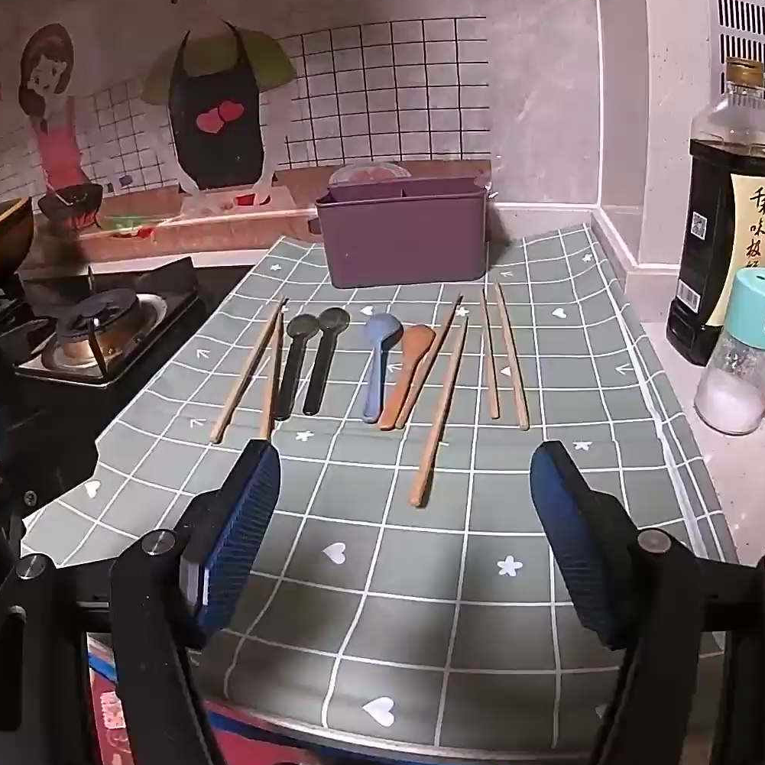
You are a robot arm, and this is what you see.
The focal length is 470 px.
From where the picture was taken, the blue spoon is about 18 inches away.
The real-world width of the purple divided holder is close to 7 inches.
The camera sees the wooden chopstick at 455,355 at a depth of 16 inches.
